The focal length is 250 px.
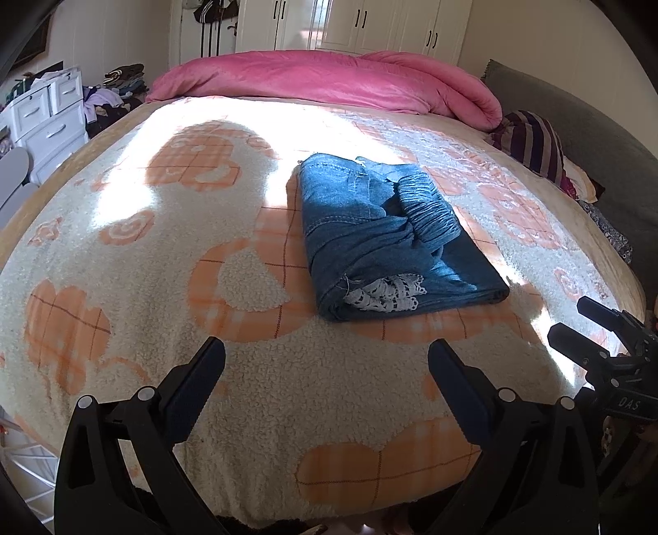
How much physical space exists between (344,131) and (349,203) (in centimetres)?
35.2

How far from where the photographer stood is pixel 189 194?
0.815ft

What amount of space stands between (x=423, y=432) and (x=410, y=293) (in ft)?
0.33

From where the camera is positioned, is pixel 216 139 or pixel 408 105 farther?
pixel 408 105

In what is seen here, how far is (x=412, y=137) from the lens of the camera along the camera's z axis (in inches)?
20.94

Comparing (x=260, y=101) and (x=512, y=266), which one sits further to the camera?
(x=260, y=101)

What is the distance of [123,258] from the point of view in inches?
6.89

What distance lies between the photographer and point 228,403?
128 mm

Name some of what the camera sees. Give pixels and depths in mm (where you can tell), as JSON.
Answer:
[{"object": "striped cushion", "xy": [531, 140]}, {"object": "grey headboard", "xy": [596, 136]}, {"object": "pink duvet", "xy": [329, 82], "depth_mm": 648}]

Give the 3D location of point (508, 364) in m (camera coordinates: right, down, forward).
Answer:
(0.157, 0.080, 0.167)

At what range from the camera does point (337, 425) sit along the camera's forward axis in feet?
0.44

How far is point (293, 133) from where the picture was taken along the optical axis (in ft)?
1.35

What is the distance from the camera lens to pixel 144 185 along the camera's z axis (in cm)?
25.0

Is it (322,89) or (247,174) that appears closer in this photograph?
(247,174)

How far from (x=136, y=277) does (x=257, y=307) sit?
0.361 feet

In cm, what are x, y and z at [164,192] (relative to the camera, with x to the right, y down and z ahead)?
(-19.3, -9.4, 24.6)

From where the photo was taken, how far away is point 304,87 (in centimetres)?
64.2

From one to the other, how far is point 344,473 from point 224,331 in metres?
0.12
